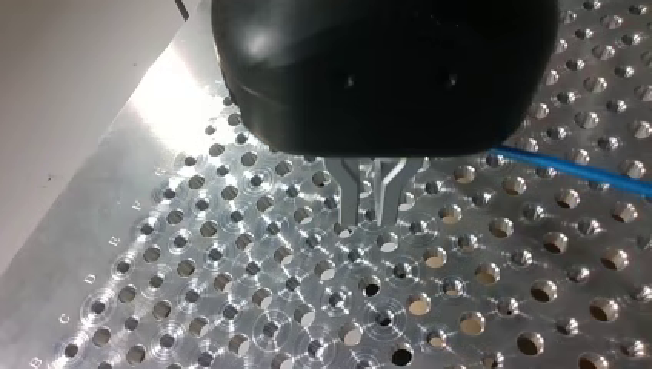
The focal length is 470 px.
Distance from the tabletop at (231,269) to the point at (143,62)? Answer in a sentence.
The distance of the point at (143,62) from the tabletop at (231,269) is about 132.7 cm.
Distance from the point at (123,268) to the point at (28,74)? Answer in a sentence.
The distance of the point at (28,74) from the point at (123,268) is about 156.4 cm.
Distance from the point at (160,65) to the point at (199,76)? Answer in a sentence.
The distance of the point at (199,76) from the point at (160,65) is about 3.1 cm.
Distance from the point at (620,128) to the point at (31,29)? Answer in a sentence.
The distance of the point at (31,29) from the point at (620,128) is about 186.7 cm.
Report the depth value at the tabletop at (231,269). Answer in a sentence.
The scene depth at the tabletop at (231,269) is 20.3 cm.
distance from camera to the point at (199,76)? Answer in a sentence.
As far as I can tell, the point at (199,76) is 26.7 cm from the camera.
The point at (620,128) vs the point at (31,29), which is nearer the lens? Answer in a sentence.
Checking the point at (620,128) against the point at (31,29), the one with less depth is the point at (620,128).
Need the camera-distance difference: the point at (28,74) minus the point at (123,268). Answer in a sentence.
The point at (28,74) is farther from the camera than the point at (123,268) by 124.4 cm.
